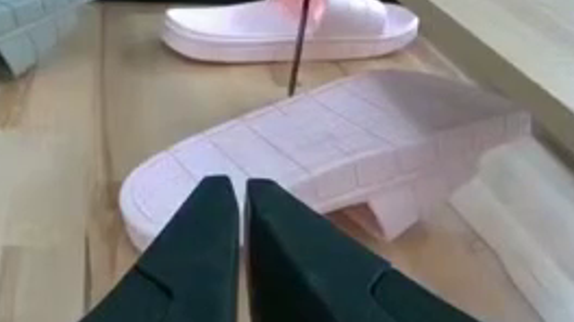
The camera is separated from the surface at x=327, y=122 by 41.6 cm.
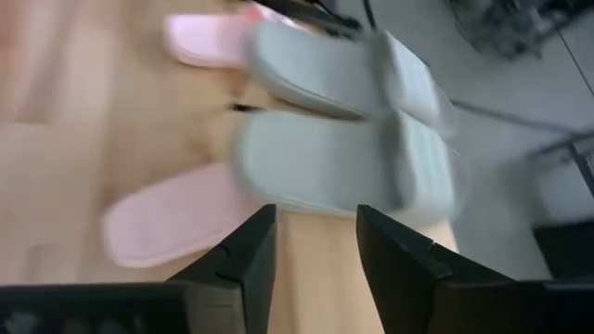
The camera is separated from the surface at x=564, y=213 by 237.6 cm.
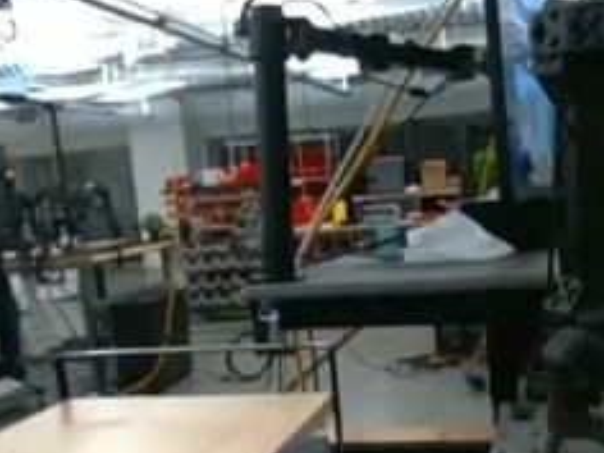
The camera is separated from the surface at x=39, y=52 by 500.2 cm.
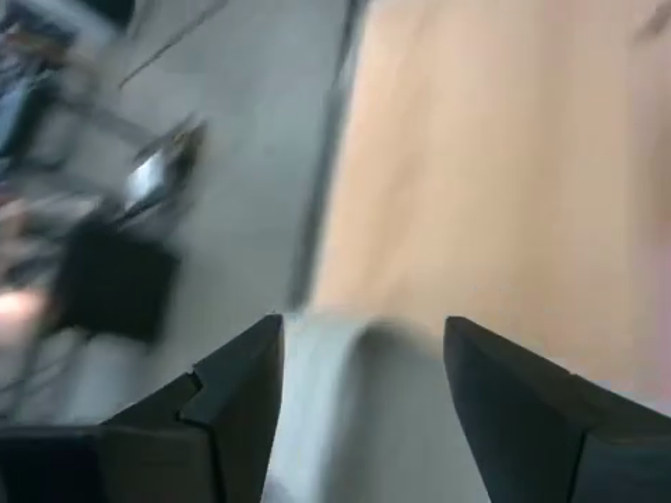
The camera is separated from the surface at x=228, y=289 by 221.2 cm.
